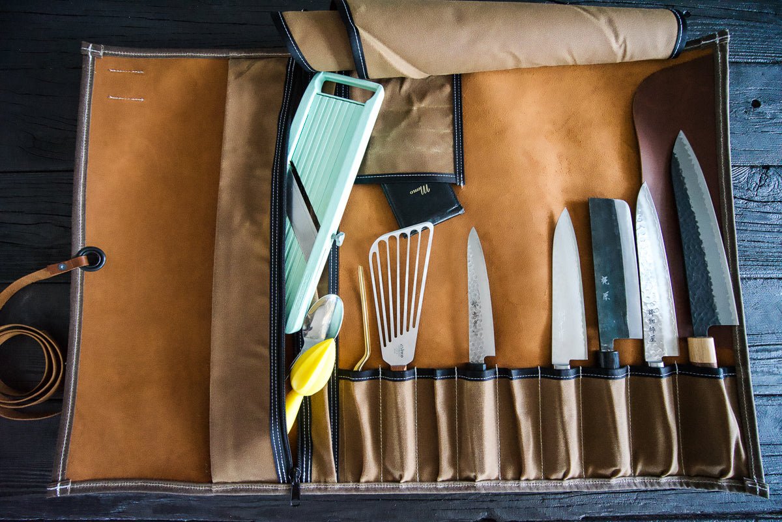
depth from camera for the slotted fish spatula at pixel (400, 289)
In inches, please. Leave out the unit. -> 25.3
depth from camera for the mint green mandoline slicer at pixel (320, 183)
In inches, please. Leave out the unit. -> 24.3
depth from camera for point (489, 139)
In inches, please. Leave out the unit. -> 25.5
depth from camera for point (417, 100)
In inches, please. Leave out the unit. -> 25.4
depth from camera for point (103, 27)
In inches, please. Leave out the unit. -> 29.7
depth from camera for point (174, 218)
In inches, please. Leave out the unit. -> 25.2
